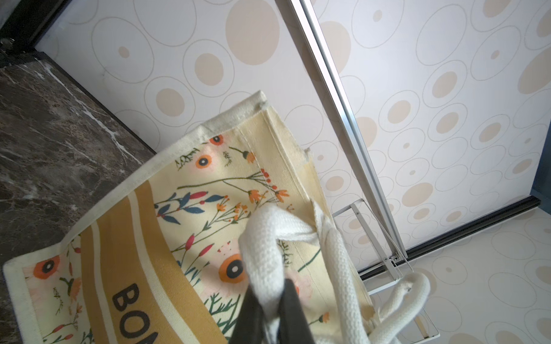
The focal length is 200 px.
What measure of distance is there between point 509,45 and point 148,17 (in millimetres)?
772

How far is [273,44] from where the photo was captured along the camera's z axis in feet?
1.367

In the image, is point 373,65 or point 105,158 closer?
point 105,158

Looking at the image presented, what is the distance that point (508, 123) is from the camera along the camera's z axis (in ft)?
1.995

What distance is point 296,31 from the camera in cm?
40.9

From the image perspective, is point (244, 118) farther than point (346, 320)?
Yes

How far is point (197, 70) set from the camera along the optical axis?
421mm

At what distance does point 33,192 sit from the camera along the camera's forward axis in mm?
237

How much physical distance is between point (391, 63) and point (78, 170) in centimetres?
62.6

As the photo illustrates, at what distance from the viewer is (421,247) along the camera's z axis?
0.894 metres

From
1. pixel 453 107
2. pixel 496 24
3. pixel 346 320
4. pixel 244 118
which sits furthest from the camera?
pixel 453 107

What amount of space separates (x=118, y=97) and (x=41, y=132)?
0.169 meters

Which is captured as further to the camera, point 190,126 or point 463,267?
point 463,267

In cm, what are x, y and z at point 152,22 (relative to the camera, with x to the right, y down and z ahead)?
(-22.5, -25.6, 36.7)

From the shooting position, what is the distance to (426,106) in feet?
1.774

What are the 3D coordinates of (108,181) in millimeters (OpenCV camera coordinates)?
(-280, 16, 330)

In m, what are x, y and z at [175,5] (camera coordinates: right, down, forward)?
(-0.178, -0.277, 0.359)

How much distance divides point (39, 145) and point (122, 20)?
24.3 cm

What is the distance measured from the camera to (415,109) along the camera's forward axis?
1.769ft

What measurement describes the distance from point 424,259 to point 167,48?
1.130 meters

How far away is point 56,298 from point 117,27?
40.6 cm

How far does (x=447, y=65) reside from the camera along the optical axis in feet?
1.605

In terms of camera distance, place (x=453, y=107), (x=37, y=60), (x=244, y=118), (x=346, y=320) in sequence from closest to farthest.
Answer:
(x=346, y=320) → (x=244, y=118) → (x=37, y=60) → (x=453, y=107)
